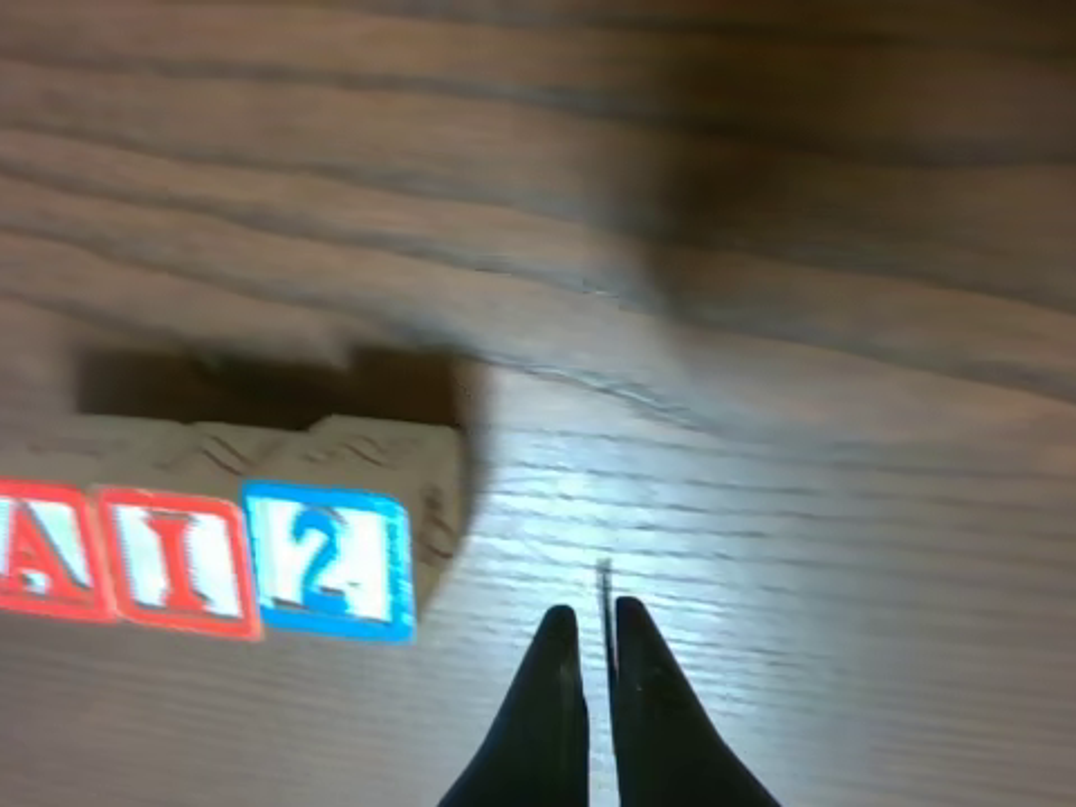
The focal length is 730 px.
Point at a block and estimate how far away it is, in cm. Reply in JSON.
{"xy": [350, 494], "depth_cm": 12.0}
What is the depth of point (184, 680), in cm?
18.3
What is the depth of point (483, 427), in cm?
14.5
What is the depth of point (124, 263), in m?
0.145
